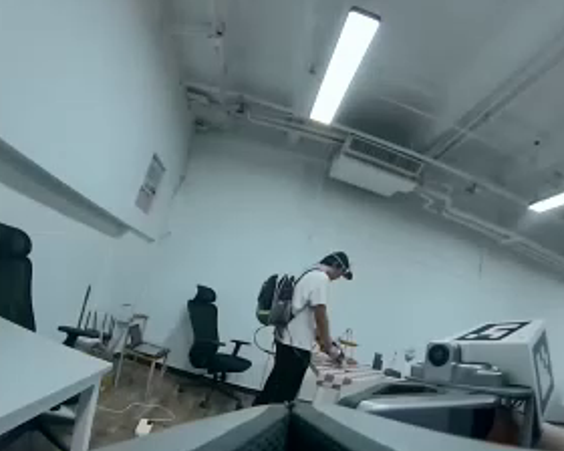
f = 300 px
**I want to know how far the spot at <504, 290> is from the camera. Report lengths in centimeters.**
370.3 cm from the camera.

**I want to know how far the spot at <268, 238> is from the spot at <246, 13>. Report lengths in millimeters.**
About 2294 mm.

